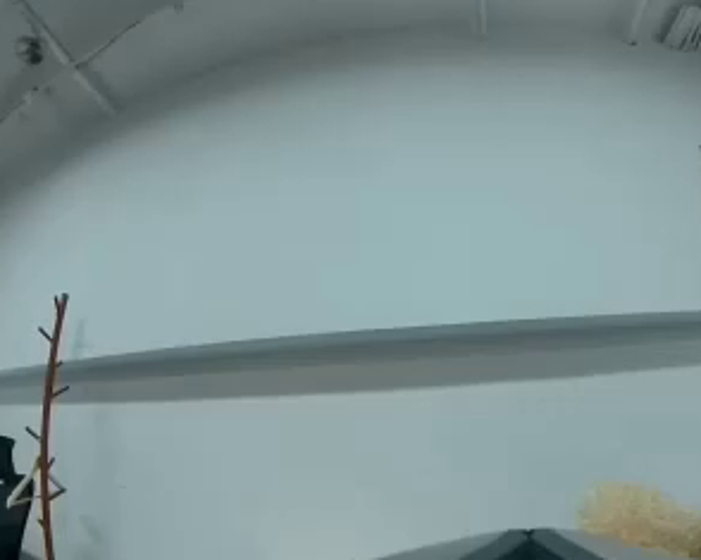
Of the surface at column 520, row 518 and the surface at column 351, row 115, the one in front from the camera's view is the surface at column 520, row 518.
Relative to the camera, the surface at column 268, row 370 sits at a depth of 51 inches.
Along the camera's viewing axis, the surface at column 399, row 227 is 45 inches out.
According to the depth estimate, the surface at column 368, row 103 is 58 inches from the camera.
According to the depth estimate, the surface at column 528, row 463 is 33 inches from the camera.
